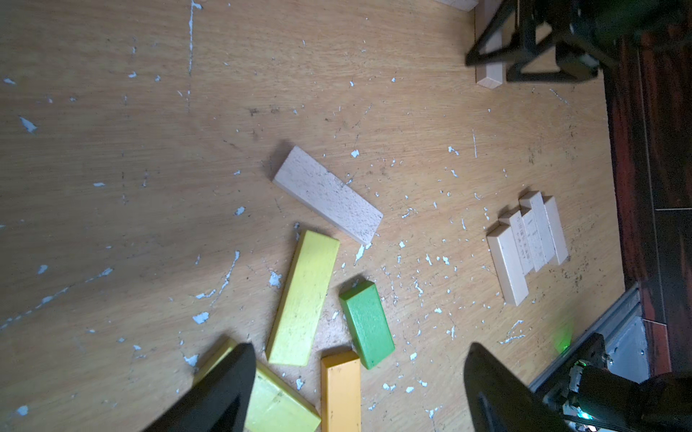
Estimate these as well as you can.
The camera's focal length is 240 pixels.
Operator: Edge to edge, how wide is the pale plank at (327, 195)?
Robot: Roughly 3.1 centimetres.
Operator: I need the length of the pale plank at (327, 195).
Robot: Roughly 9.0 centimetres.
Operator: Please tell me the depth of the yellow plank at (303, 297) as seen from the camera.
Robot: Roughly 17.6 centimetres.
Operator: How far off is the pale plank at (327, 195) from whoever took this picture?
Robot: Roughly 18.7 centimetres.
